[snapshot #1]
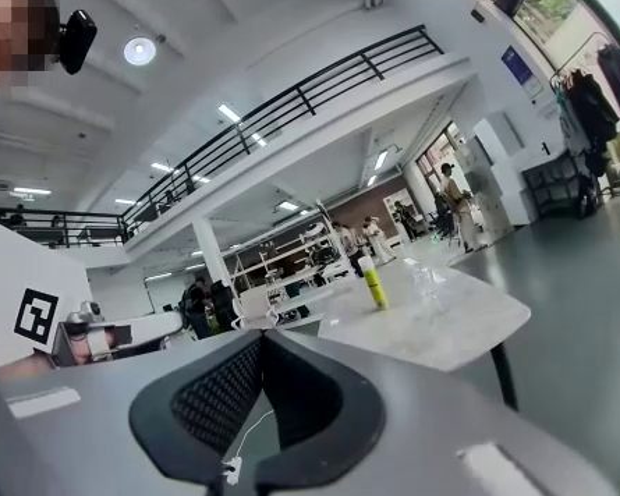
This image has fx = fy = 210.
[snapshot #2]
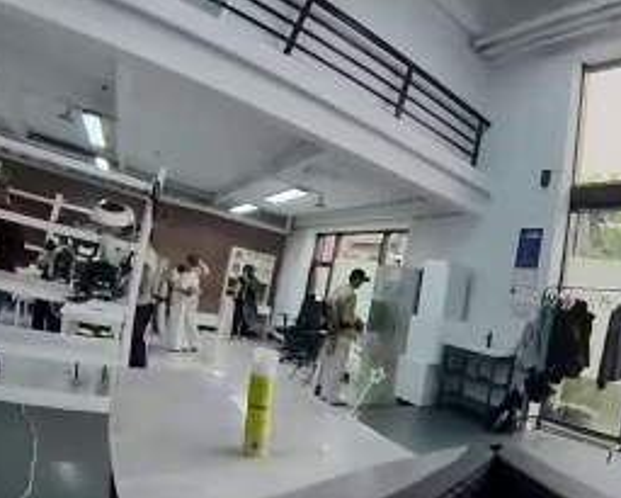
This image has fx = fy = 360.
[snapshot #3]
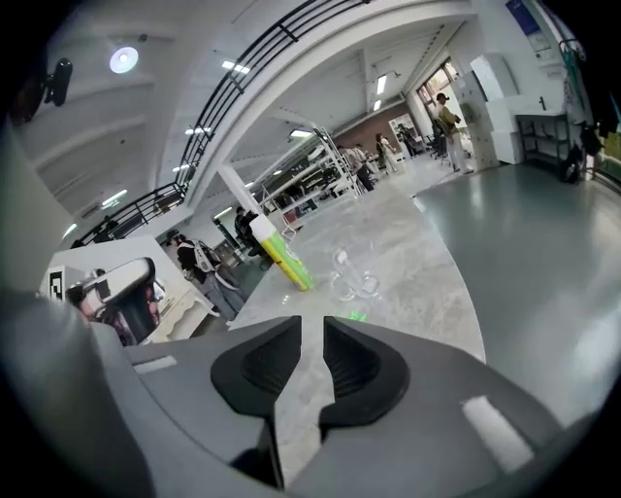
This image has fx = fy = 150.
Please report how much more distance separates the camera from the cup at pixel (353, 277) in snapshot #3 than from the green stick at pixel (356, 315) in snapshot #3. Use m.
Around 0.09 meters deeper.
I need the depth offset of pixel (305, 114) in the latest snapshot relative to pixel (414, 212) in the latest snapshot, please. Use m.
Estimated 2.70 meters.
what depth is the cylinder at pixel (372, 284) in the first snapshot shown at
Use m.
I'd estimate 0.91 meters.
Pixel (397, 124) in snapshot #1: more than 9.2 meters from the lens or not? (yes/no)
No.
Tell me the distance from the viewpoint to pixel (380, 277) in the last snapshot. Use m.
I'd say 0.31 meters.
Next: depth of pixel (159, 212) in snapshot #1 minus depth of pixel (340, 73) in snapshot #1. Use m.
1.18 meters farther.
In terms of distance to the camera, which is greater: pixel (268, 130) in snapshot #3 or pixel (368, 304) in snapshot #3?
The more distant is pixel (268, 130) in snapshot #3.
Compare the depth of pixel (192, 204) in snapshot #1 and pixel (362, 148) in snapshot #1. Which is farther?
The farther one is pixel (362, 148) in snapshot #1.
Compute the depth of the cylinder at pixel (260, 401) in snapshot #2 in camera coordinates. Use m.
Roughly 0.83 meters.
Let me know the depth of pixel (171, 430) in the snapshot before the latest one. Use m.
Maybe 0.90 meters.
